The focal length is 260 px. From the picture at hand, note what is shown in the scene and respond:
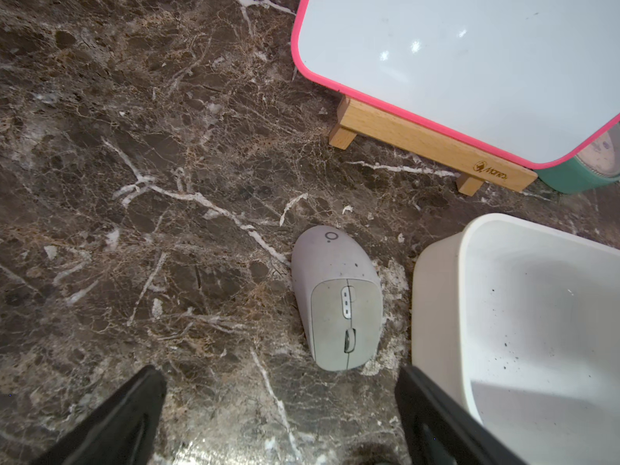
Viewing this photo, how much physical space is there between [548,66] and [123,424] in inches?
12.38

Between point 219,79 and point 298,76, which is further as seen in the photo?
point 298,76

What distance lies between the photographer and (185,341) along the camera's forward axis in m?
0.18

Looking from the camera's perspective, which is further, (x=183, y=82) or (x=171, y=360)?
(x=183, y=82)

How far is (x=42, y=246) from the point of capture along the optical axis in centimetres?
16.2

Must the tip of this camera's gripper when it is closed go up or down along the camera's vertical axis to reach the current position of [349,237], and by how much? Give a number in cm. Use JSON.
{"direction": "up", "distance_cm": 4.6}

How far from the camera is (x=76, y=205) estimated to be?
0.575ft

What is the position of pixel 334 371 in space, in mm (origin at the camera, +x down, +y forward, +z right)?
(106, 216, 18)

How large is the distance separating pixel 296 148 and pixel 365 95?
0.07 meters

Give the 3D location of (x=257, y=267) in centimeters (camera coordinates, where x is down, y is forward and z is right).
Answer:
(2.8, 21.3, -4.5)

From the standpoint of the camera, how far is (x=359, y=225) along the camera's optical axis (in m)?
0.26

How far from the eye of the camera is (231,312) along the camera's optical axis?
0.20m

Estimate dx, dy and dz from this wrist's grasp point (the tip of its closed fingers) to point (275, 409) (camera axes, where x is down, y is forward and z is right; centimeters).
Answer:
(7.4, 9.9, -1.5)

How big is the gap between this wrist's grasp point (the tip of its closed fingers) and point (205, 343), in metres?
0.12

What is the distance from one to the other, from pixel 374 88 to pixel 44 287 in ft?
0.92

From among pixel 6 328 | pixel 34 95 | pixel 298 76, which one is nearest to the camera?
pixel 6 328

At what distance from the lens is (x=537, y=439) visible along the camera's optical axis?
0.866 ft

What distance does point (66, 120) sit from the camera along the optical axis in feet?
0.61

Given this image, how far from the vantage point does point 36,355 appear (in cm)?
14.9

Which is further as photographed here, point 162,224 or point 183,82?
point 183,82

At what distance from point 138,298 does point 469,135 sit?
0.999ft

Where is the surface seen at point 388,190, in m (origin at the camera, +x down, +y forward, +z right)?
(-0.040, 0.278, 0.079)

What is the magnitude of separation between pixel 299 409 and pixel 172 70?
0.961ft

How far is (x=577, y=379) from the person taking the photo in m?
0.30

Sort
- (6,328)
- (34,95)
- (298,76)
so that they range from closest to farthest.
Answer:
(6,328)
(34,95)
(298,76)

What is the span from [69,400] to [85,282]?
0.07m

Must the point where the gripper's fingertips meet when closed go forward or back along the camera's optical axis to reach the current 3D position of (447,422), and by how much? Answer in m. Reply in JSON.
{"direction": "back", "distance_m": 0.018}
